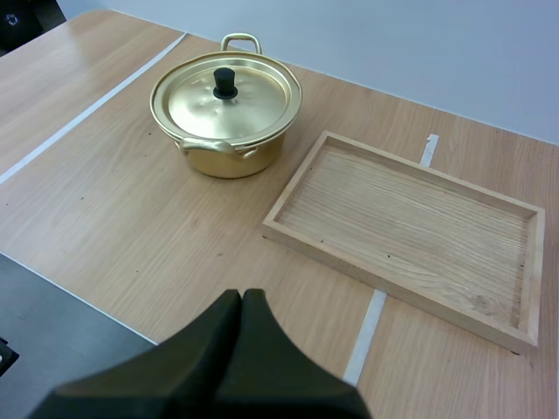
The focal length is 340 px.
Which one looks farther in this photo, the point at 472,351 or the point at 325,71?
the point at 325,71

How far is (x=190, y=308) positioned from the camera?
0.317 metres

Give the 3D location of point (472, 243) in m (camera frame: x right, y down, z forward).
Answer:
(0.201, 0.033, 0.356)

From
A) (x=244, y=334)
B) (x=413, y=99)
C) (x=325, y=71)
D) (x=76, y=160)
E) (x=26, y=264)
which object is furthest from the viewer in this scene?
(x=325, y=71)

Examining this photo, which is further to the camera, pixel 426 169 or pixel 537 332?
pixel 426 169

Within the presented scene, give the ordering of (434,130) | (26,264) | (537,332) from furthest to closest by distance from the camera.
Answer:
(434,130), (26,264), (537,332)

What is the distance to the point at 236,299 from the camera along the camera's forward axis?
4.28 inches

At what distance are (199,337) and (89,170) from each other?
405mm

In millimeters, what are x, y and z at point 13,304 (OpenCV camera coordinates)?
(-252, 87, 316)

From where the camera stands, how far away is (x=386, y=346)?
30.1 centimetres

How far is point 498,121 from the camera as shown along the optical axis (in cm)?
47.0

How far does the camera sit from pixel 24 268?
336 mm

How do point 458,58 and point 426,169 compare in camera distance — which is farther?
point 458,58

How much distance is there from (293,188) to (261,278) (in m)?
0.103

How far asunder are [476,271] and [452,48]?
28.3 cm

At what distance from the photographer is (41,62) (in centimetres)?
54.0

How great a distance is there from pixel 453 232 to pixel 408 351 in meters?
0.140

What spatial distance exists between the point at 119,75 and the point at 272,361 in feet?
1.892

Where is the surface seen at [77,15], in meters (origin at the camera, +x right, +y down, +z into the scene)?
(-0.384, -0.370, 0.632)

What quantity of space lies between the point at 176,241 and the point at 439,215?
0.287 meters

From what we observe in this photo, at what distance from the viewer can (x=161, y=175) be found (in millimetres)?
410

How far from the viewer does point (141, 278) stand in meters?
0.333

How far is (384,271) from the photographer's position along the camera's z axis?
334 mm
